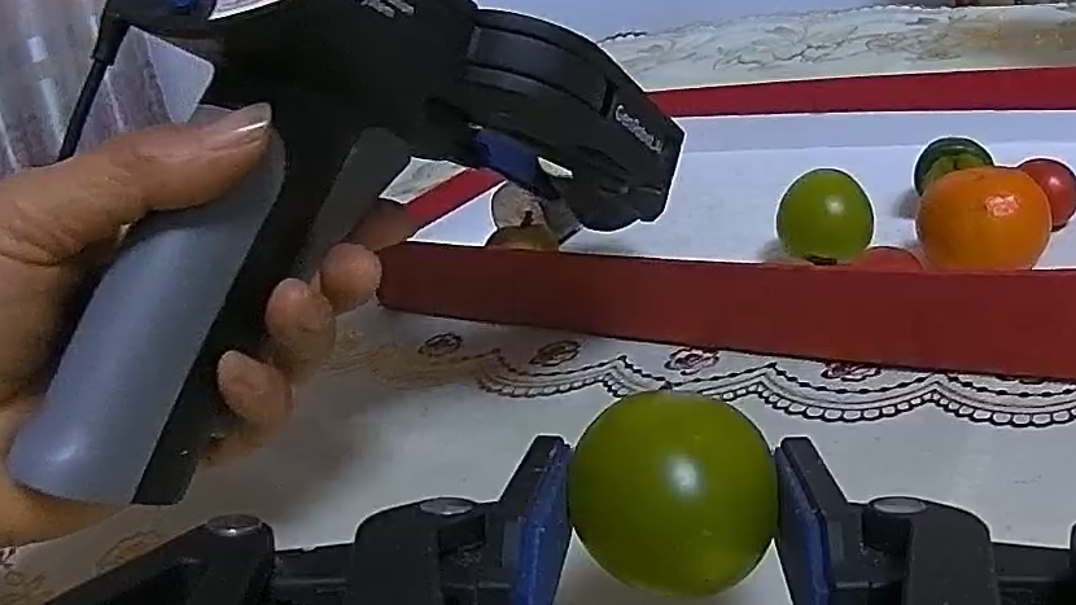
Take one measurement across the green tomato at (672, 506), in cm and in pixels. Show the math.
True size ~ 2.9 cm
Endpoints: (672, 391), (672, 593)
Size in the image = 593 - 391 = 202 px
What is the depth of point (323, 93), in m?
0.216
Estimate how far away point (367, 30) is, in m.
0.194
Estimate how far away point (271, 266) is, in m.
0.211
